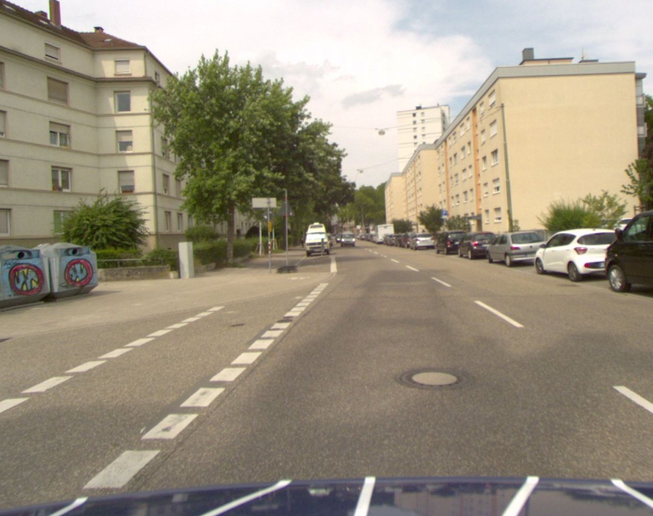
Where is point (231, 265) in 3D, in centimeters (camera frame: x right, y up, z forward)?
(-483, -38, 2604)

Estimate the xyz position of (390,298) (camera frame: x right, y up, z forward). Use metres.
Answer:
(1.57, -0.94, 11.25)

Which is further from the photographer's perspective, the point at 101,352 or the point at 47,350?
the point at 47,350

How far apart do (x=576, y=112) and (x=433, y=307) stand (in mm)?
39778

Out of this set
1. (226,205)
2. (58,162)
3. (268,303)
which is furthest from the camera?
(58,162)

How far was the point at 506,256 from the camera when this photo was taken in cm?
1928

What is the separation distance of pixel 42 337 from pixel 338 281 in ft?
29.3

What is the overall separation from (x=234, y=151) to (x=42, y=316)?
13472 mm

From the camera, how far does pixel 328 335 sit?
7804 millimetres

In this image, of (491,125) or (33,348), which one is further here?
(491,125)

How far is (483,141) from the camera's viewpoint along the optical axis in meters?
48.2

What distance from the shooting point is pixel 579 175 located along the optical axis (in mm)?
41145

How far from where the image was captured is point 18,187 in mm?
31857

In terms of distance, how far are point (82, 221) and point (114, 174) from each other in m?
15.7

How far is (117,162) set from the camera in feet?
123

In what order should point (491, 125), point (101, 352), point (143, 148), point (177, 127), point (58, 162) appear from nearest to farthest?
1. point (101, 352)
2. point (177, 127)
3. point (58, 162)
4. point (143, 148)
5. point (491, 125)

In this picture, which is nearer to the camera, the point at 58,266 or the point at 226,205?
the point at 58,266

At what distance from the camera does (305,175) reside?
25.0 meters

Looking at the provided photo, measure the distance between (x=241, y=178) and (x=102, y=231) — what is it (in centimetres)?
659

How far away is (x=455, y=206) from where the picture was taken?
64932 mm

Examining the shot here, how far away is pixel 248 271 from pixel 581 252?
619 inches

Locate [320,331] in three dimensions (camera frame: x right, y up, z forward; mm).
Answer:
(-40, -1229, 8278)

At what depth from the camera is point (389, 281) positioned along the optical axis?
14.6m
